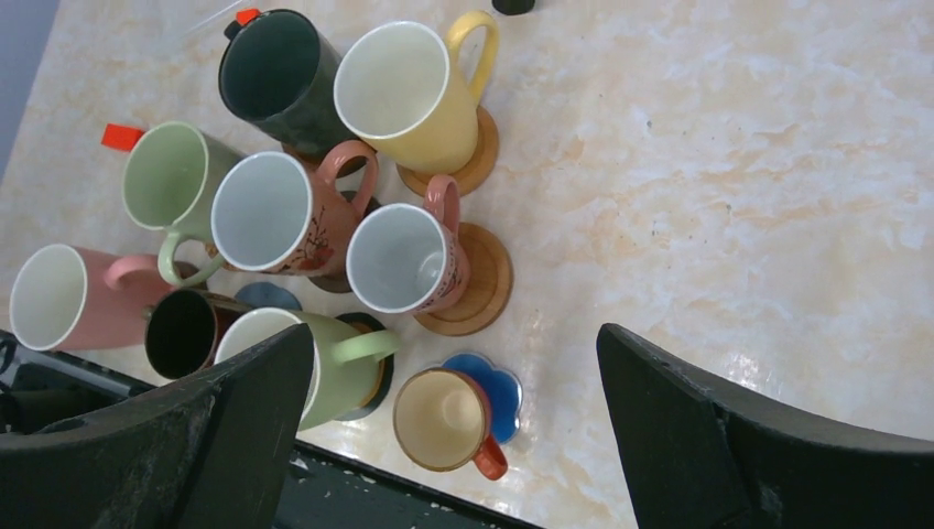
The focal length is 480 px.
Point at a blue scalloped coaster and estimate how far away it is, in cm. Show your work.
Pixel: (501, 388)
Edge pixels: (465, 353), (519, 425)
Size in pixels = √((519 - 465)² + (425 - 353)²) = 90 px
Physical size ≈ 6.6 cm
Depth = focal length · physical size / size in pixels = 480 · 6.6 / 90 = 35.2 cm
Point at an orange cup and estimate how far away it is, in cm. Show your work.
Pixel: (447, 419)
Edge pixels: (393, 413), (489, 427)
Size in pixels = √((489 - 393)² + (427 - 413)²) = 97 px
Physical size ≈ 6.6 cm
Depth = focal length · physical size / size in pixels = 480 · 6.6 / 97 = 32.7 cm
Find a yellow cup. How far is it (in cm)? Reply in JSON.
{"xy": [405, 94], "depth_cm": 34.7}
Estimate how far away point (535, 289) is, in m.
0.361
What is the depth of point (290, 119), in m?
0.348
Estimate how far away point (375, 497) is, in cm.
37.1
